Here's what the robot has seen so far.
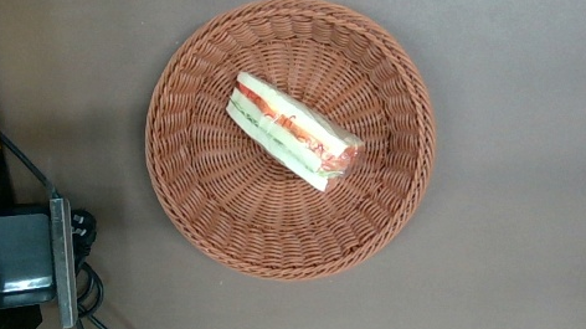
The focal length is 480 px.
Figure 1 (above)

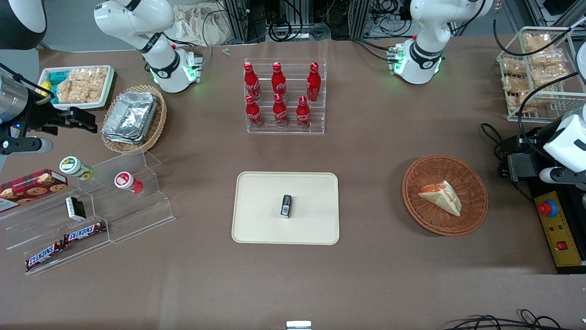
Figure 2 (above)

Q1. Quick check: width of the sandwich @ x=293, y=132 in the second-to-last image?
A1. about 55 mm

